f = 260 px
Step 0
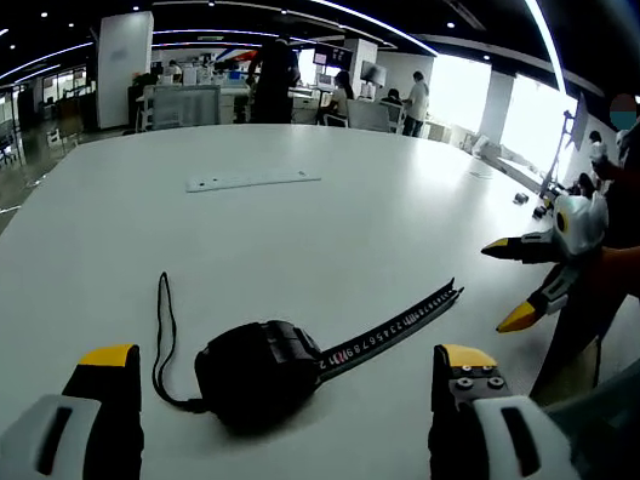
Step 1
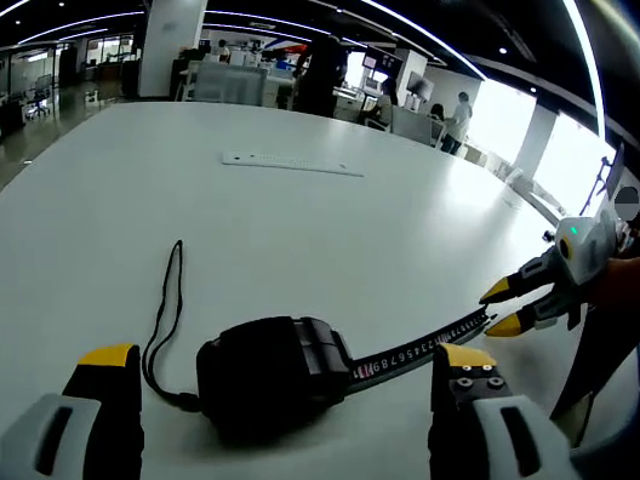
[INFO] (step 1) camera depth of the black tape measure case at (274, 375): 4 inches
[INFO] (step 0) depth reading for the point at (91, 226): 11 inches
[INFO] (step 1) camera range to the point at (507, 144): 156 inches
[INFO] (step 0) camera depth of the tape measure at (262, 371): 5 inches
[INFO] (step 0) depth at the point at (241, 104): 108 inches
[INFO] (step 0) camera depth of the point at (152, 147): 24 inches
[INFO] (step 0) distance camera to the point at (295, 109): 119 inches
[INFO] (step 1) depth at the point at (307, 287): 10 inches
